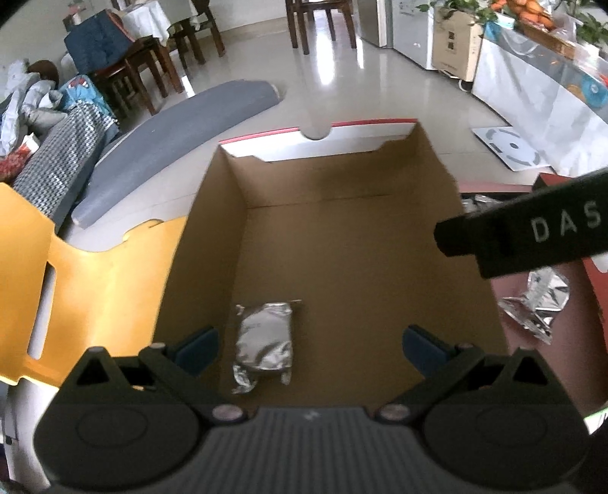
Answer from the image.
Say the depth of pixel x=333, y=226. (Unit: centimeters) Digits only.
35
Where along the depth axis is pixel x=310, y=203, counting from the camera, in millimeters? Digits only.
374
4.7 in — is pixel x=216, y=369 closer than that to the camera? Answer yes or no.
No
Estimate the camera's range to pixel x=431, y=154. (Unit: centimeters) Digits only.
25
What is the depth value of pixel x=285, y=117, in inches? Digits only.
41
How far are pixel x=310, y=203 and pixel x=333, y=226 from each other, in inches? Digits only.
2
